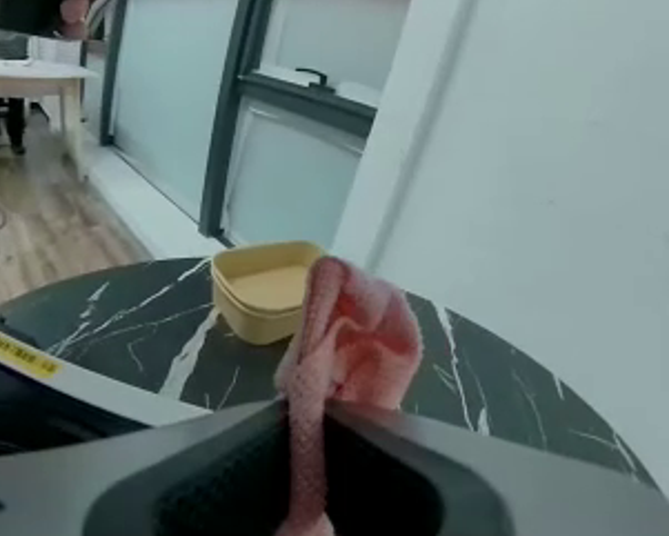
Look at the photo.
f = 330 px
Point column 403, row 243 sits 82.4 centimeters from the camera.
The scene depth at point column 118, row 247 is 159.2 centimeters.
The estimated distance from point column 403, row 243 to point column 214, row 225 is 122.7 centimeters.
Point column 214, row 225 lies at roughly 172.5 centimeters from the camera.
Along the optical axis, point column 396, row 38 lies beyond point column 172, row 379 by 68.3 centimeters.
